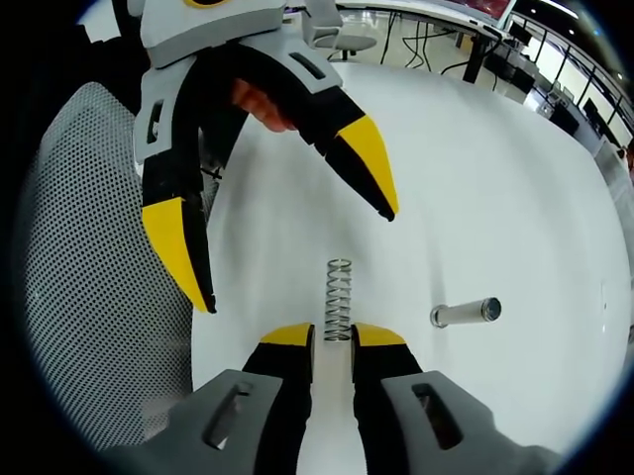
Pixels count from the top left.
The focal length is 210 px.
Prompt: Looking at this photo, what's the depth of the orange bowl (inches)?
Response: No orange bowl in view, so I can't say.

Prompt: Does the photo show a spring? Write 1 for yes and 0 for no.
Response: 1

